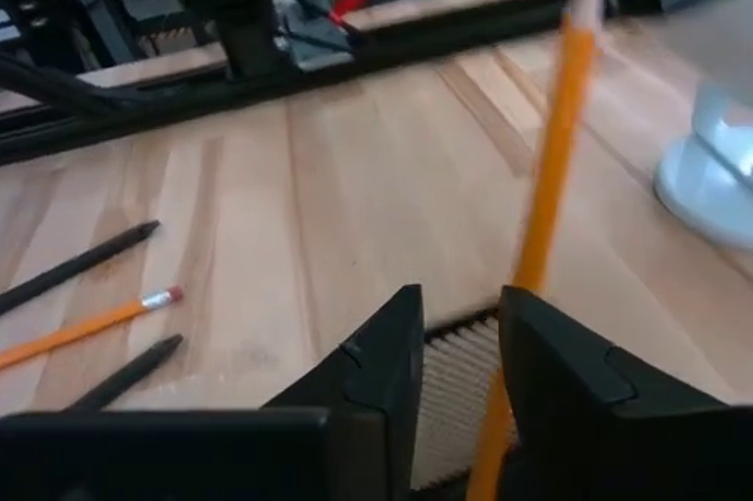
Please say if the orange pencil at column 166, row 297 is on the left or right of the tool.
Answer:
Left, judging by the image.
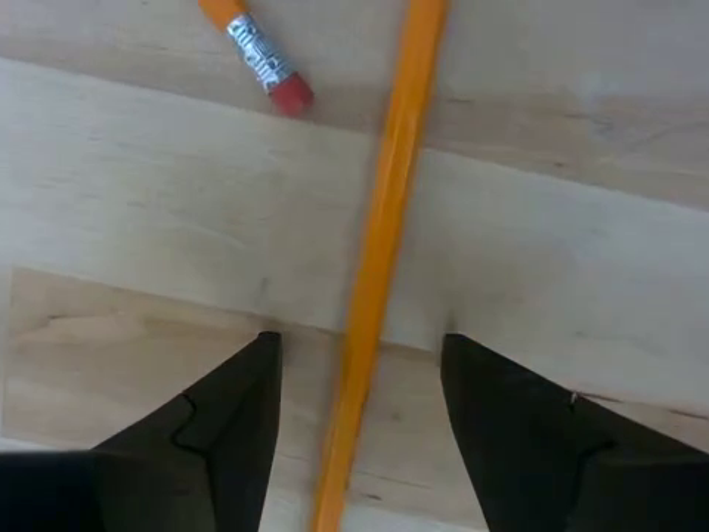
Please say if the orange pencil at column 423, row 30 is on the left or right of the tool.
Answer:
Right, judging by the image.
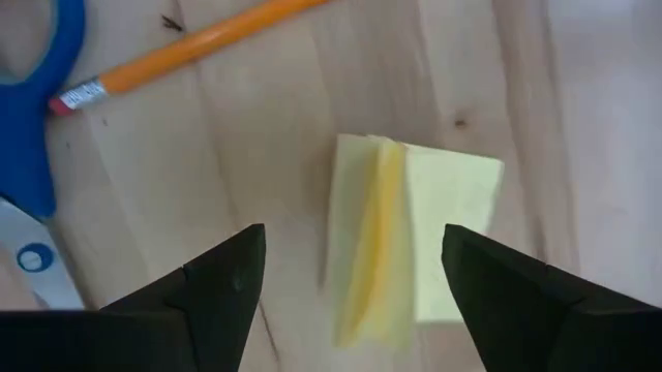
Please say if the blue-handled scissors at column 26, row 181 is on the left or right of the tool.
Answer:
Left, judging by the image.
